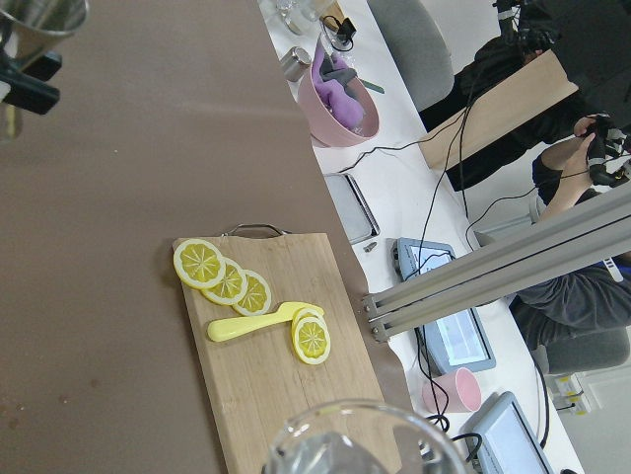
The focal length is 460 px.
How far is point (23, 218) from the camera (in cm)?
41.8
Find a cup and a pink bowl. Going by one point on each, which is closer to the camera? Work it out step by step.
Cup: at (460, 385), depth: about 80.1 cm
Pink bowl: at (325, 127), depth: about 88.5 cm
Compare the depths: 80.1 < 88.5
Answer: cup
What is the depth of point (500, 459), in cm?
87.0
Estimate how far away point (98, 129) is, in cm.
51.1
